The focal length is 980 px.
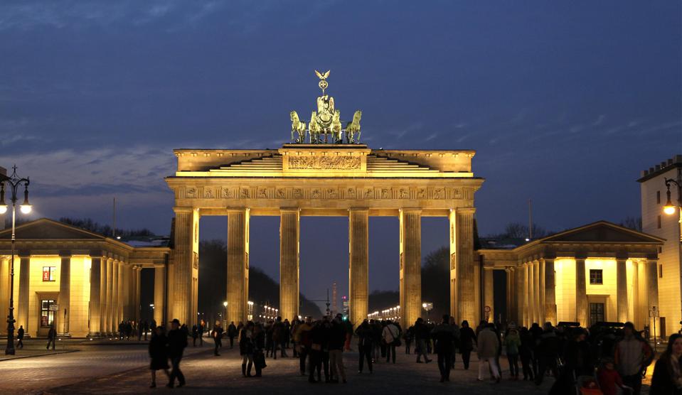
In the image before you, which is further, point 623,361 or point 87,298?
point 87,298

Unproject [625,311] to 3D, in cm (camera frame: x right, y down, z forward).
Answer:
(2243, 900, 7744)

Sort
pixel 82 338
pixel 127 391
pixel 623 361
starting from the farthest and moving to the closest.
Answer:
pixel 82 338 → pixel 127 391 → pixel 623 361

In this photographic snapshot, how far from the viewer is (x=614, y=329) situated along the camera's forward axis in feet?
168

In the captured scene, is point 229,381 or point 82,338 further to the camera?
point 82,338

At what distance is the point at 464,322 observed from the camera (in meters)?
35.7

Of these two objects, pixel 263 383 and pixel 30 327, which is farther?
pixel 30 327

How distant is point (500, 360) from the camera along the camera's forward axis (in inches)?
1858

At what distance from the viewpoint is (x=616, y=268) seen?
78.2m

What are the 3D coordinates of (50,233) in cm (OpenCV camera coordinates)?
(-2262, 279, 7638)

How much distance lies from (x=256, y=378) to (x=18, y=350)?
93.8 ft

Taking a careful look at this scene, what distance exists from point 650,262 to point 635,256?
124 centimetres

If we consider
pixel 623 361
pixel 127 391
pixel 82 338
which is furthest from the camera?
pixel 82 338

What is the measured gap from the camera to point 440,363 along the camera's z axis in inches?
1232

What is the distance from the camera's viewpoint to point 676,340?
681 inches

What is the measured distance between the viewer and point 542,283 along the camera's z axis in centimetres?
7906

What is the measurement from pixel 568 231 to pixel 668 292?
33.4 feet

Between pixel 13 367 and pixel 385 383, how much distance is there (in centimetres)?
1657

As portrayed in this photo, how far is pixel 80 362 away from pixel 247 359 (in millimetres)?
11806

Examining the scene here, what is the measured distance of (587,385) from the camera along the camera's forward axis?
54.5ft

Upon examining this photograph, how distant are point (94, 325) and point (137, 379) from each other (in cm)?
4566

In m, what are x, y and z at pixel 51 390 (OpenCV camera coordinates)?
(-7.95, 5.30, 26.97)

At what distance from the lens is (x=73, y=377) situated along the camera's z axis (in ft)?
108
